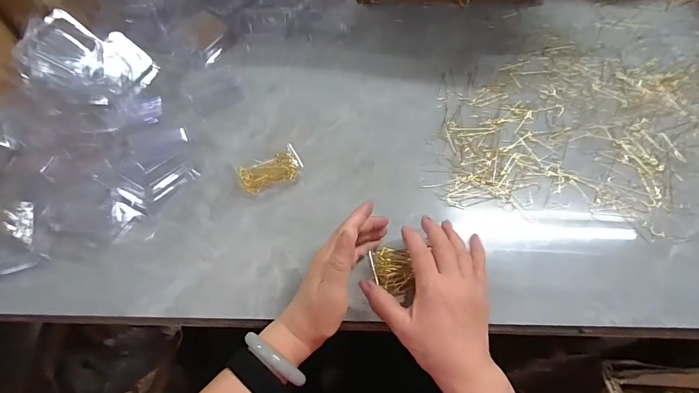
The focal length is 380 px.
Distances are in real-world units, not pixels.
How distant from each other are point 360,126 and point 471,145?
0.500ft

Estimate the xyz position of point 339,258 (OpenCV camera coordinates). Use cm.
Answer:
(-0.9, 5.3, 32.8)

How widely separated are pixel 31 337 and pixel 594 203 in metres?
0.875

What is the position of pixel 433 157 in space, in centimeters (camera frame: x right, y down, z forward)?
(11.1, -5.1, 50.3)

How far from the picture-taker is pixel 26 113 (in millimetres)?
467

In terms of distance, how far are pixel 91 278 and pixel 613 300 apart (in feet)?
1.874

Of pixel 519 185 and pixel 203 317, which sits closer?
pixel 203 317

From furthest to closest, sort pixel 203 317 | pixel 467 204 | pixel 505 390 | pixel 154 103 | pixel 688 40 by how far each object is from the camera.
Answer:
pixel 688 40 → pixel 154 103 → pixel 467 204 → pixel 203 317 → pixel 505 390

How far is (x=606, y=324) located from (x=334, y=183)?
0.334m

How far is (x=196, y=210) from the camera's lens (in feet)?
1.513

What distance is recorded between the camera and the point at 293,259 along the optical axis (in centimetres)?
42.5

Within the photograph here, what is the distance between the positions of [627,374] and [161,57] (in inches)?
29.18

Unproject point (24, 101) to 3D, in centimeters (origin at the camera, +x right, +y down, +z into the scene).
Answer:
(-40.7, -11.9, 47.9)

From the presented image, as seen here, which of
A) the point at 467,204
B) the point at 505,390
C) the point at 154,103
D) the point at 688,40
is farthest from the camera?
the point at 688,40

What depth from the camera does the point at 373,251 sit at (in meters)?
0.417

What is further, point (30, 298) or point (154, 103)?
point (154, 103)

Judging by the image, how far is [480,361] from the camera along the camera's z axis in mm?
334

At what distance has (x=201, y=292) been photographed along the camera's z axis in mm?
414

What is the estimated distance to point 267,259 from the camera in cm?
42.6

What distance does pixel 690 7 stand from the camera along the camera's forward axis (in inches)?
28.17

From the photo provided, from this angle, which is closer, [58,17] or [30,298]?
[30,298]

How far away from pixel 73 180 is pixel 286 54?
13.87 inches

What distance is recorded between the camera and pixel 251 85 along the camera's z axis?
1.893 feet
